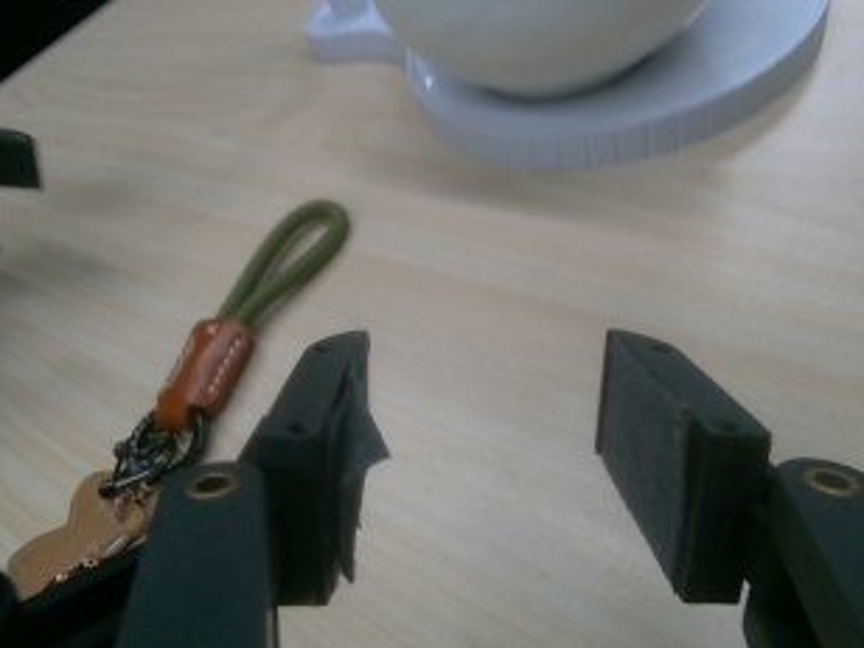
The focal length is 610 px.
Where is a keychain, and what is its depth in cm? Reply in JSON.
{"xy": [110, 509], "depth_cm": 18.6}
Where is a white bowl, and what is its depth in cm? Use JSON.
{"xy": [525, 49], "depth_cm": 19.0}
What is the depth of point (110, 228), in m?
0.319
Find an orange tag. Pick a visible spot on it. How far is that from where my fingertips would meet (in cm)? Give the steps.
Where the fingertips would meet: at (479, 372), depth ≈ 11.2 cm
Orange tag: at (197, 385), depth ≈ 20.3 cm
Forward = object depth − fingertip depth = 20.3 − 11.2 = 9.1 cm
Right of the fingertips ≈ -8.7 cm
Down from the fingertips ≈ 1.0 cm
Straight-line distance = √(forward² + right² + down²) = √(9.1² + (-8.7)² + 1.0²) = 12.6 cm
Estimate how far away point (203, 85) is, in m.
0.406
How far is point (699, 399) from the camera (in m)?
0.074
